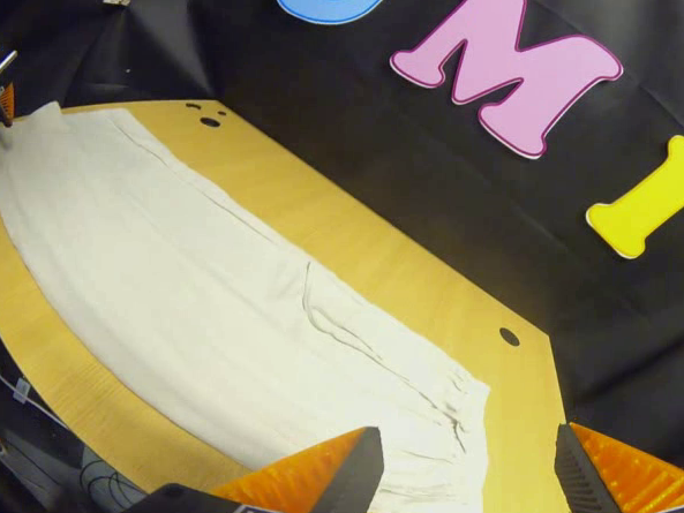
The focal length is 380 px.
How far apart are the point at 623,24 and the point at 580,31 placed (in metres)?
0.094

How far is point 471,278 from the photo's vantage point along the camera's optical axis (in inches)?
33.20

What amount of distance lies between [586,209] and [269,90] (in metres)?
0.796

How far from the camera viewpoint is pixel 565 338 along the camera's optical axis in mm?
804

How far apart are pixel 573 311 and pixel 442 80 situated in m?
0.685

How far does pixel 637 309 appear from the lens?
66.3cm

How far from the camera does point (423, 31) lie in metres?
0.600

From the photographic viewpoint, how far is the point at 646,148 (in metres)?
0.499

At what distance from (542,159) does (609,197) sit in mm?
168

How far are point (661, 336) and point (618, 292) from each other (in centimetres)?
22.2

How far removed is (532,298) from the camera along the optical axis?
79.5cm

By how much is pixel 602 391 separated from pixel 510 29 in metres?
1.109

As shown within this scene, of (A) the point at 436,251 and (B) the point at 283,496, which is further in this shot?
(A) the point at 436,251

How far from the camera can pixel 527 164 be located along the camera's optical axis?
0.640m

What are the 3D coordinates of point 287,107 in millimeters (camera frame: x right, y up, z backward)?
(-155, 397, -824)

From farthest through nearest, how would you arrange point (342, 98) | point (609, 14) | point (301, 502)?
point (342, 98) > point (609, 14) > point (301, 502)

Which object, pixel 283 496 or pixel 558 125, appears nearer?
pixel 283 496

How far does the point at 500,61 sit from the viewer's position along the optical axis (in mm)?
562

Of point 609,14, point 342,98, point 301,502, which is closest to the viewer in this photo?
point 301,502

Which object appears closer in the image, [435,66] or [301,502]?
[301,502]

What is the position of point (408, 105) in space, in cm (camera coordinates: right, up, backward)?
(11.6, 35.3, -69.6)

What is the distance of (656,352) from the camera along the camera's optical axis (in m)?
0.684

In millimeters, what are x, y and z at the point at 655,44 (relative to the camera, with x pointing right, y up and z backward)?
(528, 486, -393)
